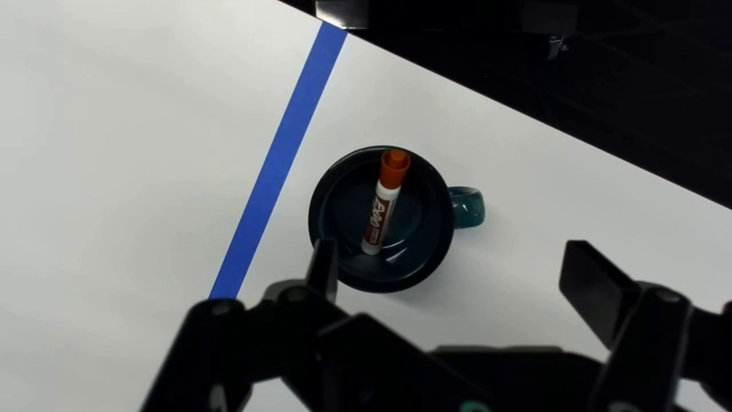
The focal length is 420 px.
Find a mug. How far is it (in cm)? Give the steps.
Pixel: (438, 209)
Edge pixels: (335, 162), (438, 264)
Size in the image = sqrt((438 - 335)^2 + (264 - 162)^2) = 145 px
Actual size: about 10.3 cm
Depth = focal length * actual size / size in the image = 420 * 10.3 / 145 = 29.8 cm
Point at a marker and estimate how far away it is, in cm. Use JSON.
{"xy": [395, 158], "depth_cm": 27.1}
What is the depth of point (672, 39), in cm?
112.7
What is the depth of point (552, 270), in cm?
39.5
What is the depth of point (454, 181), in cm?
38.3
